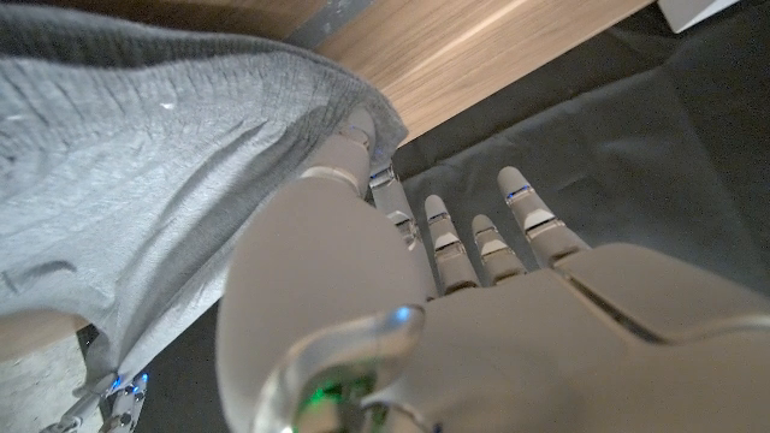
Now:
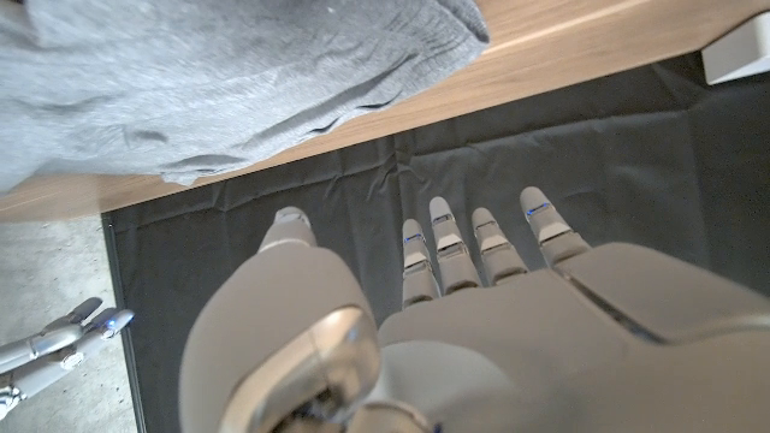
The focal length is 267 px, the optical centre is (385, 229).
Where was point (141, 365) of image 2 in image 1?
out of view
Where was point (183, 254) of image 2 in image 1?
[167, 355]
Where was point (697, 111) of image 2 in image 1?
[673, 63]
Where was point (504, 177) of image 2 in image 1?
[485, 187]
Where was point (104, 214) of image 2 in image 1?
[79, 332]
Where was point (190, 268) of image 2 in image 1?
[177, 369]
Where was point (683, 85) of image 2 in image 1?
[649, 42]
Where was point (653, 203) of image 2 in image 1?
[656, 173]
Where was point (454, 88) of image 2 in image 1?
[405, 110]
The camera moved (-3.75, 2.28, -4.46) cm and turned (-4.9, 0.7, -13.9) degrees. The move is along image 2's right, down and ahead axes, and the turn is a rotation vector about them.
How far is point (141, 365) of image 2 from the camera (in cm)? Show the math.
In image 1: out of view, so can't triangulate
Depth by eye ≈ 65.3 cm
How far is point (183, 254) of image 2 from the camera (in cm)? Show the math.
In image 1: (167, 355)
Lens distortion: small, but non-square pixels can throw off triangulation
Depth by eye ≈ 59.1 cm
